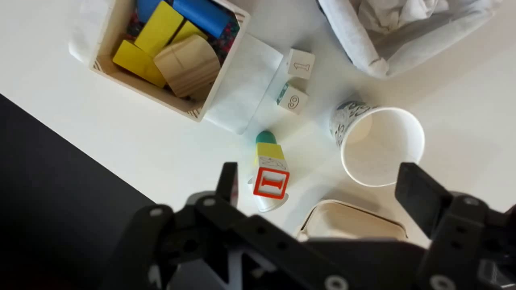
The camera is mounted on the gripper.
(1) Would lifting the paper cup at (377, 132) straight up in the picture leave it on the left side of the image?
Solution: no
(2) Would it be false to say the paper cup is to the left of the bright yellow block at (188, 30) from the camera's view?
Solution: yes
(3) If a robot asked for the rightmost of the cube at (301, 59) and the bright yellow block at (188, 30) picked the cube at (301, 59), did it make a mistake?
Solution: no
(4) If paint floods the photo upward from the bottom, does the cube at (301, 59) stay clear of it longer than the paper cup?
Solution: yes
